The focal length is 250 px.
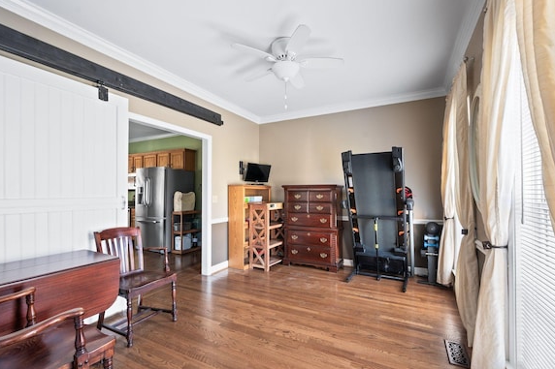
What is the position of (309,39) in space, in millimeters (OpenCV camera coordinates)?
(309, -1440, 2531)

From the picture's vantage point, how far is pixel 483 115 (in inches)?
60.8

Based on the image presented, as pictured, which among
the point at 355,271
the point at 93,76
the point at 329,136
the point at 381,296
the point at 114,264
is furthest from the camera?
the point at 329,136

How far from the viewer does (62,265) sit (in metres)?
1.77

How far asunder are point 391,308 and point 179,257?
4074mm

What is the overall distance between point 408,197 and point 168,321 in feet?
11.0

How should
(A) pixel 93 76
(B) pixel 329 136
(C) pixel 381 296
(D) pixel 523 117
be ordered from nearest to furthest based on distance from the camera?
(D) pixel 523 117 → (A) pixel 93 76 → (C) pixel 381 296 → (B) pixel 329 136

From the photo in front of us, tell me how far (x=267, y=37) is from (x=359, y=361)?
2.93 meters

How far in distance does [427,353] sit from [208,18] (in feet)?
10.9

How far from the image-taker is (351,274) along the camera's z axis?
370 cm

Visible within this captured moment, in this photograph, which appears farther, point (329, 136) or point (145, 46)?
point (329, 136)

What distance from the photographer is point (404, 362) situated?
1.86m

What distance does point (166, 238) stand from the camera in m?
5.29

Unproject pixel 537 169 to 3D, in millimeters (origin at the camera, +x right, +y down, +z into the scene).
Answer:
(1340, -78, 1322)

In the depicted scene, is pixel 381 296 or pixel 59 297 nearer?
pixel 59 297

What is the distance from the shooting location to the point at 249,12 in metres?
2.15

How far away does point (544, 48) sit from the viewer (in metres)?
0.80

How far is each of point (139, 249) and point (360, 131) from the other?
3.69 m

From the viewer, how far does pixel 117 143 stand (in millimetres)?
2637

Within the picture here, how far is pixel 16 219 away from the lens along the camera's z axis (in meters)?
1.93

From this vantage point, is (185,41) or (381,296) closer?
(185,41)

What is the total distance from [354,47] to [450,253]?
2686 mm

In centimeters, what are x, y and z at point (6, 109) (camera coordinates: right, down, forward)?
(-207, -57, 191)
